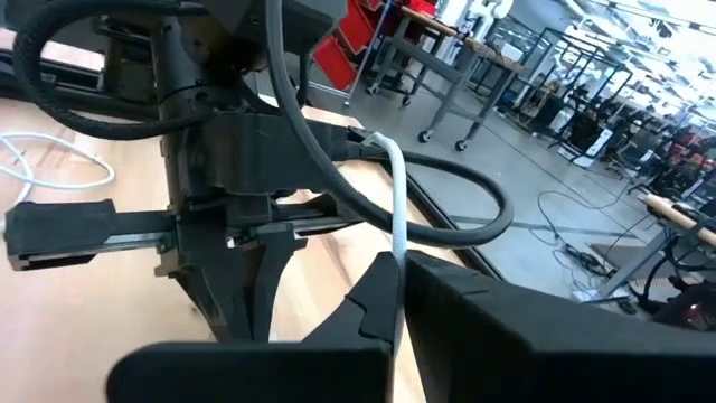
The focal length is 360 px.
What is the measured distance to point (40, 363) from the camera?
0.190 metres

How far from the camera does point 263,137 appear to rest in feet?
0.500

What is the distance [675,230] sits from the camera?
183.9 centimetres

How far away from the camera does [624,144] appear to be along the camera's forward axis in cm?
493.8

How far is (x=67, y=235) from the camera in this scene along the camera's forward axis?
0.146 m

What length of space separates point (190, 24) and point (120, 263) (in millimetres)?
182

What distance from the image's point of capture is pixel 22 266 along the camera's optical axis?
155mm

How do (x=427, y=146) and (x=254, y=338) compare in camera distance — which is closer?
(x=254, y=338)

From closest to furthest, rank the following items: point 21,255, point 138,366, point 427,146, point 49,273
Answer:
point 138,366, point 21,255, point 49,273, point 427,146

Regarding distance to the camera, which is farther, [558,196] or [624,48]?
[624,48]

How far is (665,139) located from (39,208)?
6148mm

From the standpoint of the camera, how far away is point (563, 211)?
11.207 ft

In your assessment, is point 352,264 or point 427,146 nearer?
point 352,264

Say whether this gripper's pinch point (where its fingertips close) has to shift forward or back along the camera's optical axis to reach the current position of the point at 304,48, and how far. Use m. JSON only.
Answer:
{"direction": "forward", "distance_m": 0.061}

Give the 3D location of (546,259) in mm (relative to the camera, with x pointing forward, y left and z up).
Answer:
(2463, -1280, -385)

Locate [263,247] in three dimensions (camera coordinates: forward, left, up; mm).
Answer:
(198, 53, -25)

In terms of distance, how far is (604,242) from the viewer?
3208 millimetres

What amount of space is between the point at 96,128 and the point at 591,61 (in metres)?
6.122

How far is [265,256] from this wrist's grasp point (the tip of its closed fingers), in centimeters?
10.9

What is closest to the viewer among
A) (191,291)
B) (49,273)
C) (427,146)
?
(191,291)

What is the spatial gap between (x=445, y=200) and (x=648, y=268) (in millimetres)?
1294

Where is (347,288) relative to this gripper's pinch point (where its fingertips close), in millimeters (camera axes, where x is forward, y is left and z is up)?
(230, 22, -61)

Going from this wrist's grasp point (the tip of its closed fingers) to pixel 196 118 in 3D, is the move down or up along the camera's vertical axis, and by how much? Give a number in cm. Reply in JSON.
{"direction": "up", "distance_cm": 5.8}

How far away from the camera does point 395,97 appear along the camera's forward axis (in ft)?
14.289

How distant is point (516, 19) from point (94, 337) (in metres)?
5.816

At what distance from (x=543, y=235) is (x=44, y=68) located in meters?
3.002

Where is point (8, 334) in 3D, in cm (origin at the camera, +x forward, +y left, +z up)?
(19.5, 19.1, -7.1)
